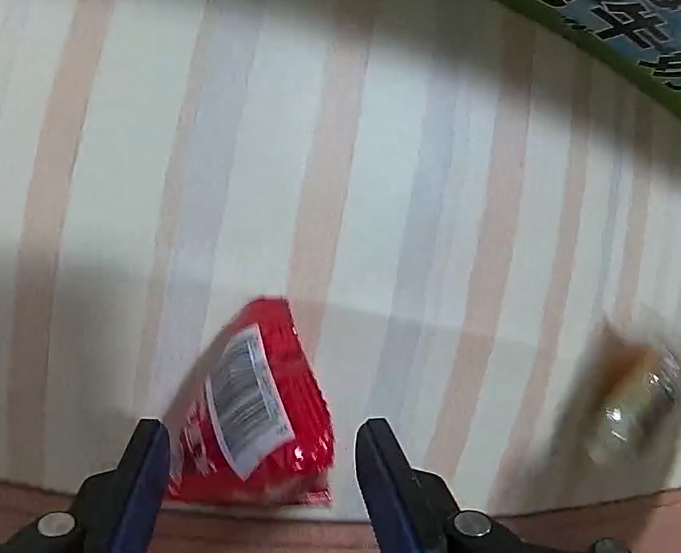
In this photo, of the surface at (478, 550) and the surface at (227, 309), the more distant one is the surface at (227, 309).
The z-distance from the camera to the surface at (592, 231) is 178 mm.
The straight-line distance between the surface at (145, 60) and the surface at (227, 309) is 74 mm.
The distance from the camera to the surface at (572, 327) is 179 mm.
The segment joining the surface at (478, 550) and the surface at (592, 231) has a length of 148 mm.
The surface at (10, 475) lies at roughly 115 mm from the camera.
The vector from the surface at (572, 327) to the surface at (62, 72) has a length of 196 mm.
